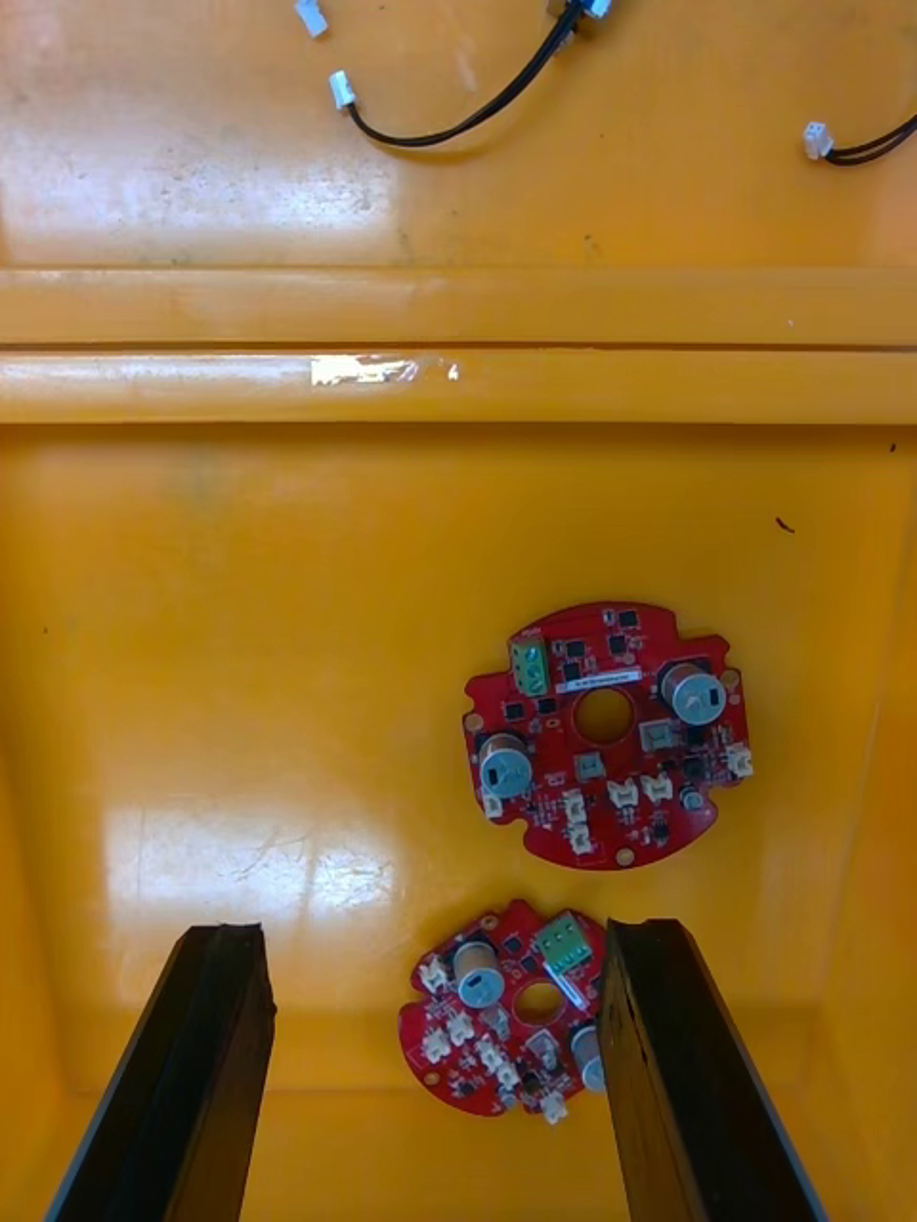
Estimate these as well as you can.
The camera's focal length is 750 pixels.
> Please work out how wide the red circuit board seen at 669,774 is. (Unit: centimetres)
Approximately 9.2 centimetres.
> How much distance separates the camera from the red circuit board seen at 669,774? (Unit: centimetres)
The camera is 24.6 centimetres from the red circuit board seen at 669,774.
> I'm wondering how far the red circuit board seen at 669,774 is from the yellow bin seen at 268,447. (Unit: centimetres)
Estimated: 16.5 centimetres.
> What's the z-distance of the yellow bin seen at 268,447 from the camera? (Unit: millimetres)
227 millimetres.
